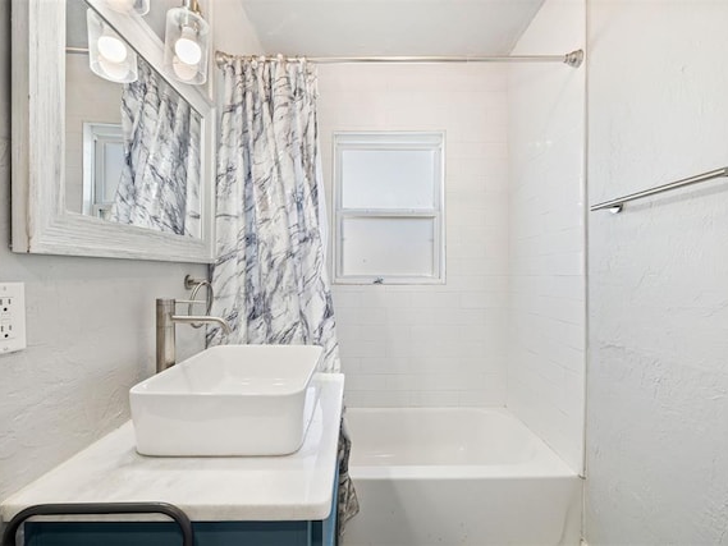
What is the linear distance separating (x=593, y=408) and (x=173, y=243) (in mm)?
1621

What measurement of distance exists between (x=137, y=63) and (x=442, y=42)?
1.78m

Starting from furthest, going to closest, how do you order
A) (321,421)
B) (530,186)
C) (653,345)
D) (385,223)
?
1. (385,223)
2. (530,186)
3. (653,345)
4. (321,421)

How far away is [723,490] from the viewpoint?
1022 mm

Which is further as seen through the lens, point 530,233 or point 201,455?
point 530,233

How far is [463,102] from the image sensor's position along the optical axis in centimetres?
259

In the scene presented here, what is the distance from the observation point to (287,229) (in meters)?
1.75

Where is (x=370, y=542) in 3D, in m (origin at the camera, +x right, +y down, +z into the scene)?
(0.03, 1.08, 1.73)

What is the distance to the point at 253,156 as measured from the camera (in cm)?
178

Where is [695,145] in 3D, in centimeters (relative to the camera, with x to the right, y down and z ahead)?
(87, -34, 113)

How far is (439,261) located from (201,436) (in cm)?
198

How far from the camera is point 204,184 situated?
1.65m

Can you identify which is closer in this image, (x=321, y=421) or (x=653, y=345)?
(x=321, y=421)

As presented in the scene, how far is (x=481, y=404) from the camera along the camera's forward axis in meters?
2.59

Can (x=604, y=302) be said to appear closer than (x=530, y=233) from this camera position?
Yes

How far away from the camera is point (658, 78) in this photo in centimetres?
128

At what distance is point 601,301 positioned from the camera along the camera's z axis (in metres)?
1.58

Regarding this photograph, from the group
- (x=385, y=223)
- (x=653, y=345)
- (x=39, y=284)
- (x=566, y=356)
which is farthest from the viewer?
(x=385, y=223)

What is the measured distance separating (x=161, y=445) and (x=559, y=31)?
2.20 meters

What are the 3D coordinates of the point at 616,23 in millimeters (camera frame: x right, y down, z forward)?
(881, -872, 1504)

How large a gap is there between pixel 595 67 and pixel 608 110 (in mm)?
222

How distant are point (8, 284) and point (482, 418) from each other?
7.78 ft

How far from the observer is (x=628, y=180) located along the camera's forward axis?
1423mm
